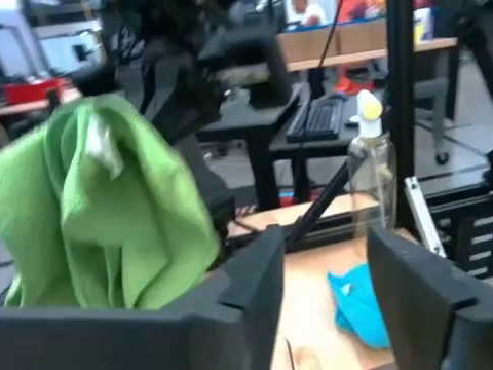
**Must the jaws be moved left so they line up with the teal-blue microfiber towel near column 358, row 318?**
nope

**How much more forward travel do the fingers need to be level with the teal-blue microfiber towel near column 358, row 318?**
25.0 cm

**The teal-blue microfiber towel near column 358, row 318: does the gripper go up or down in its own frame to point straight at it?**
down

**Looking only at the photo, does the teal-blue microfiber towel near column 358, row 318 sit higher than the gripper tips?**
nope

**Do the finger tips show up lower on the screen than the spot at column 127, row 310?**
nope

